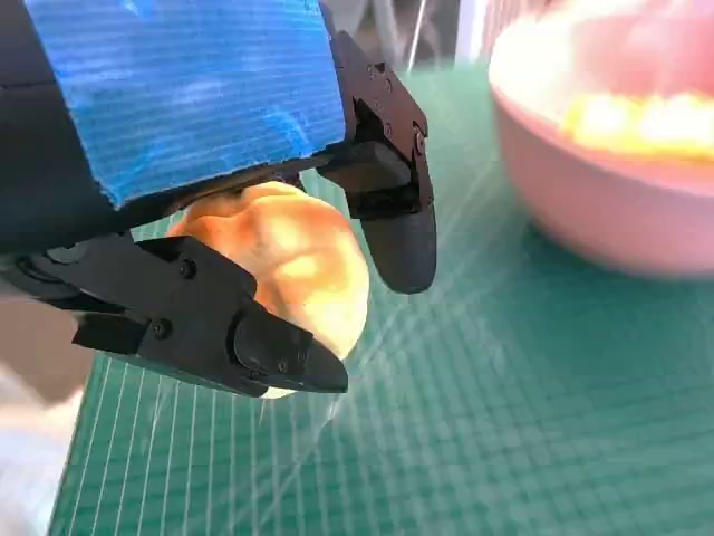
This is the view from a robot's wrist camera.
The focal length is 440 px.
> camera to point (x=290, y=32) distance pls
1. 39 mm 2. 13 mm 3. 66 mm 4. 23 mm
3
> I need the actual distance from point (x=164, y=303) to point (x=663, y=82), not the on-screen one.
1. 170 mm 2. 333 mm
2
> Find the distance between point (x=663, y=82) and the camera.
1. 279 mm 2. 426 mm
1
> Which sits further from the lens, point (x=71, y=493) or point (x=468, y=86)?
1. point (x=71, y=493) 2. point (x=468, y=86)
2
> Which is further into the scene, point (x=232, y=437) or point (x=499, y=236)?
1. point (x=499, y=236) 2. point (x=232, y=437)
1
